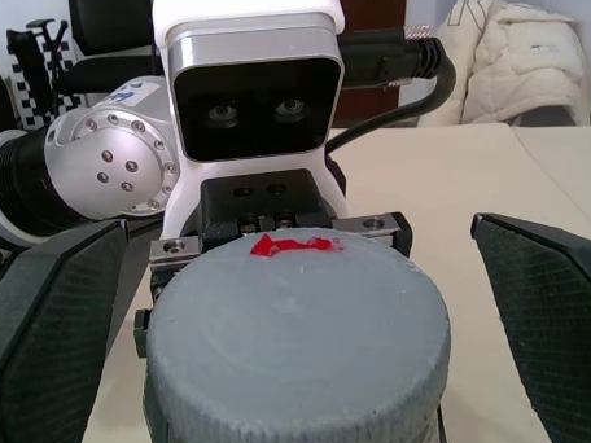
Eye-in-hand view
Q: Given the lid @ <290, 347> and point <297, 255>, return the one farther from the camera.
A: point <297, 255>
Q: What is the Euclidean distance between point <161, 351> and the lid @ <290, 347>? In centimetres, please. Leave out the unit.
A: 2.0
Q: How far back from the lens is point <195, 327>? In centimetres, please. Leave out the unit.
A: 7.9
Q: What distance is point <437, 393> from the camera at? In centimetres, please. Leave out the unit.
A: 7.7
